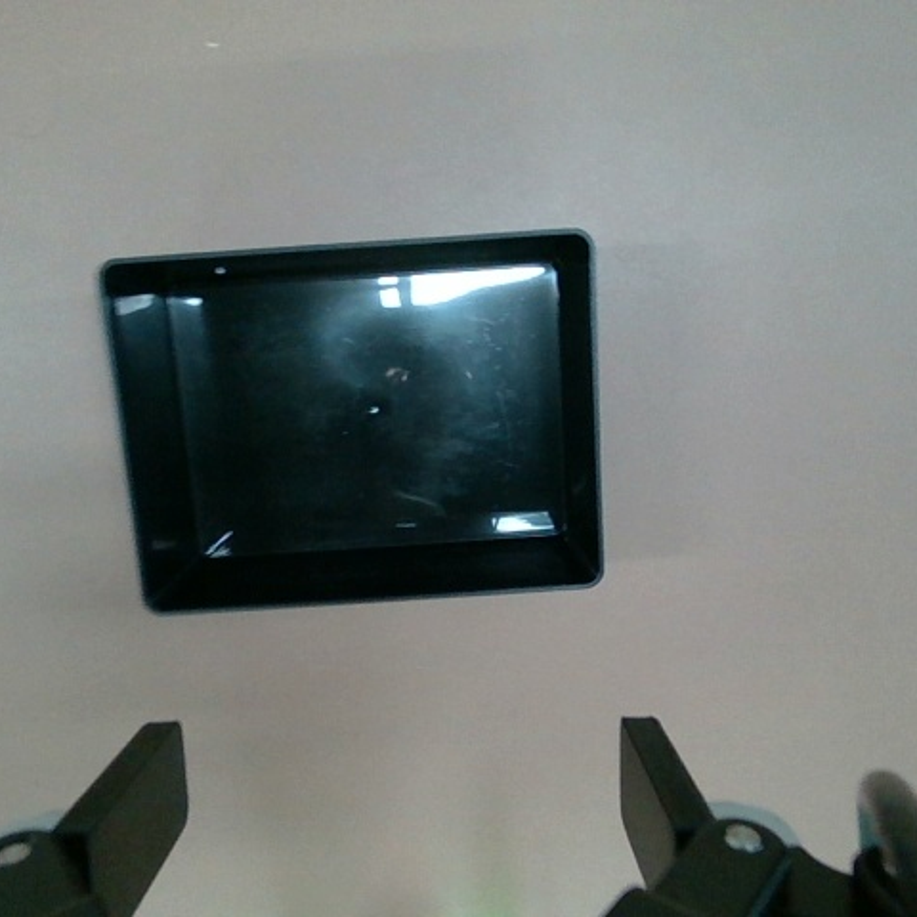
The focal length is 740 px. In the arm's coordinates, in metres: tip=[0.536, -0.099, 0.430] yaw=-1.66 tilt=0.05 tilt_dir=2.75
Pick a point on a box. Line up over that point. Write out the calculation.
Box: pixel (583, 411)
Spot straight below the gripper: (442, 443)
Gap right in the picture ≈ 0.105 m
Gap up in the picture ≈ 0.030 m
Picture right, in the arm's axes = (cos(yaw), sin(yaw)) = (cos(-1.66), sin(-1.66)) = (-0.089, -0.996)
Picture up, in the arm's axes = (-sin(yaw), cos(yaw)) = (0.996, -0.089)
Move = gap right × picture right + gap up × picture up = 0.105 × (-0.089, -0.996) + 0.030 × (0.996, -0.089) = (0.021, -0.107) m
Goal = tip + move = (0.536, -0.099) + (0.021, -0.107) = (0.557, -0.206) m
Length of the move = √(0.021² + (-0.107)²) = 0.109 m
Already lined up (within 0.02 m)? 0.109 ≥ 0.02, so no
